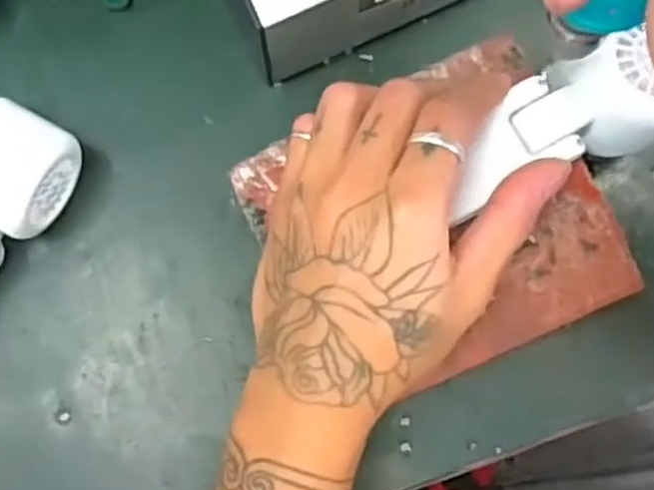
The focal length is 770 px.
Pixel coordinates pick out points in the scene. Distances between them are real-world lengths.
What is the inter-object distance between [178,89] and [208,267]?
97 mm

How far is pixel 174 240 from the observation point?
39.4 centimetres

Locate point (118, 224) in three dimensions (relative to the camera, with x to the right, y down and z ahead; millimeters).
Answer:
(-111, -11, 397)

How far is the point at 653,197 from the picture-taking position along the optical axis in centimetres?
40.3

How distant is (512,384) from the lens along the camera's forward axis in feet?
1.282

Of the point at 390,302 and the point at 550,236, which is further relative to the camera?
the point at 550,236

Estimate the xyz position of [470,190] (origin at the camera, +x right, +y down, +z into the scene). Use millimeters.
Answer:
(59, -23, 334)

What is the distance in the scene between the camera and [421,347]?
0.304 m

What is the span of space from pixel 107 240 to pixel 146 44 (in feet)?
0.352

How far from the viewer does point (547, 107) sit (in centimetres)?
34.9

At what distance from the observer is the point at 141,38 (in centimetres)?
40.9

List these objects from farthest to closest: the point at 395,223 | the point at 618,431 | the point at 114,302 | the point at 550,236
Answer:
the point at 618,431, the point at 114,302, the point at 550,236, the point at 395,223

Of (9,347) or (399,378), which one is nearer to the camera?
(399,378)

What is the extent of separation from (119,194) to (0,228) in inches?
2.61

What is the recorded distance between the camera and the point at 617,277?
357 mm

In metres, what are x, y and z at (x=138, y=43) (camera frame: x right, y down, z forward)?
(-0.102, -0.108, 0.408)

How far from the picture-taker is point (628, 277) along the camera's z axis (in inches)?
14.07

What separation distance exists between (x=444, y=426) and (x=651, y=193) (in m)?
0.153

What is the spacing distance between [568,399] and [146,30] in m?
0.288

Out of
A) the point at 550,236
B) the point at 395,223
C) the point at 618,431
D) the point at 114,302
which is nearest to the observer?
the point at 395,223

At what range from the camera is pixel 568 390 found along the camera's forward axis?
1.288ft

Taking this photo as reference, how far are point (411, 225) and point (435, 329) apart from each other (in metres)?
0.045
